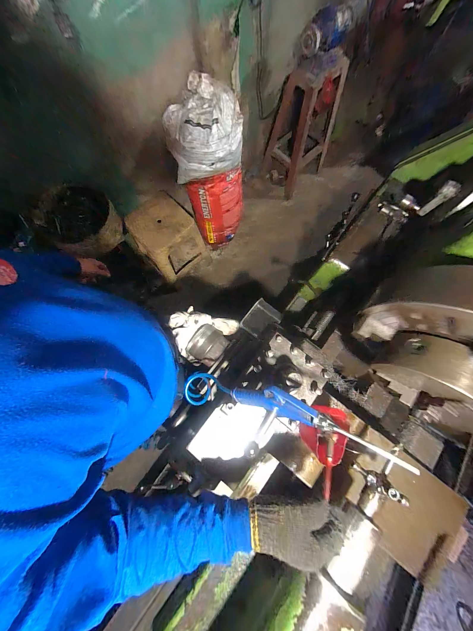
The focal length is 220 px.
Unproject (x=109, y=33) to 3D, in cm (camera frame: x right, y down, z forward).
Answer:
(-43.4, -96.1, 74.3)

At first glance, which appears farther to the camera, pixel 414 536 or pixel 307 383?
pixel 414 536

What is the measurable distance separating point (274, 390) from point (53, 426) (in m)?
0.253

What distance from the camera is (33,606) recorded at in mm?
174

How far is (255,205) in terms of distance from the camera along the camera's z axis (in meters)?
1.826

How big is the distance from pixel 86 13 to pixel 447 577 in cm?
270.4

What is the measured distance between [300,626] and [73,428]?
46.9 cm

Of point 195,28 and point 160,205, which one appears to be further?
point 160,205

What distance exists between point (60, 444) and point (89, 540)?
0.168 m

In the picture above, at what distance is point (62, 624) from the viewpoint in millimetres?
206

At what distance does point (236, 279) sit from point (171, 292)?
0.493 m

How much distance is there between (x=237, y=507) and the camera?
1.176ft

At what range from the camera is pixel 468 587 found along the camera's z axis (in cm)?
103.4

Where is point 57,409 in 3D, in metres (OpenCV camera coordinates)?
(-0.174, 0.091, 0.211)

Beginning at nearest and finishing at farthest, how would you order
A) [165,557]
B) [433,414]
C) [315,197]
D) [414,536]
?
[165,557]
[433,414]
[414,536]
[315,197]

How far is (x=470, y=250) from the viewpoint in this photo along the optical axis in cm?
45.4

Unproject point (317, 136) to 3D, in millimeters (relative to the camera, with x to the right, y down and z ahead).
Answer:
(595, -1319, 1605)

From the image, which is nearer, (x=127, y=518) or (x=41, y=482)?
(x=41, y=482)

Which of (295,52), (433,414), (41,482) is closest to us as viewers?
(41,482)

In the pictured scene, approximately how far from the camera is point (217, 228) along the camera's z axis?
5.044 ft

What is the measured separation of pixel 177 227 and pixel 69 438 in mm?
1166

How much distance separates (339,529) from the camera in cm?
33.1

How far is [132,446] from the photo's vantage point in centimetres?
42.5
